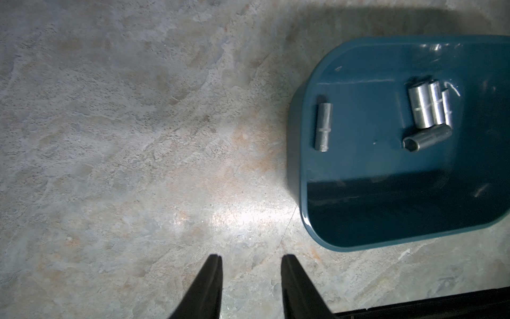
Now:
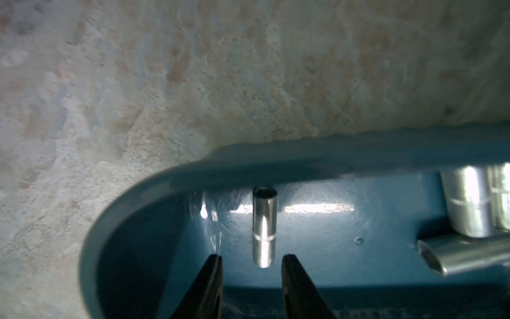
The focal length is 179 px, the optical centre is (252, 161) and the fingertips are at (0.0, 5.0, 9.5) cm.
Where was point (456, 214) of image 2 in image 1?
[418, 118]
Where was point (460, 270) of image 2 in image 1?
[425, 146]
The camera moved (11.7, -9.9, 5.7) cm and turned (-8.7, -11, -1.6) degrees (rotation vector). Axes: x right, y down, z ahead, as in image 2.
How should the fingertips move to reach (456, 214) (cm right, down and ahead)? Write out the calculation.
Match in image 1: (418, 118)
Lens distortion: small
With the camera's turn undone = (418, 118) rotated by (8.7, 11, 1.6) degrees = (513, 79)
Shift in y = 79 - 214 = -135 px
Pixels from centre = 79 - 161 = -82 px
Depth = (focal length * move down - pixels from centre * move ahead) / shift = (179 * (-9.9) - (-82) * 5.7) / (-135) = (-1772.1 - (-467.4)) / (-135) = -1304.7 / (-135) = 9.7 cm
Right of the camera ≈ 11.1 cm
Down from the camera ≈ 2.7 cm
Offset = (right, down, depth) - fingertips = (11.1, 2.7, 9.7) - (0.0, 5.0, 9.5) = (11.1, -2.3, 0.2) cm
Is that point where the fingertips would close? no
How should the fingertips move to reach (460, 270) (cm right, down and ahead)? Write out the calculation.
Match in image 1: (425, 146)
Lens distortion: small
With the camera's turn undone = (425, 146) rotated by (8.7, 11, 1.6) degrees = (515, 117)
Shift in y = 117 - 270 = -153 px
Pixels from centre = 117 - 161 = -44 px
Depth = (focal length * move down - pixels from centre * move ahead) / shift = (179 * (-9.9) - (-44) * 5.7) / (-153) = (-1772.1 - (-250.8)) / (-153) = -1521.3 / (-153) = 9.9 cm
Right of the camera ≈ 11.6 cm
Down from the camera ≈ 5.6 cm
Offset = (right, down, depth) - fingertips = (11.6, 5.6, 9.9) - (0.0, 5.0, 9.5) = (11.6, 0.6, 0.4) cm
Is that point where the fingertips would close? no
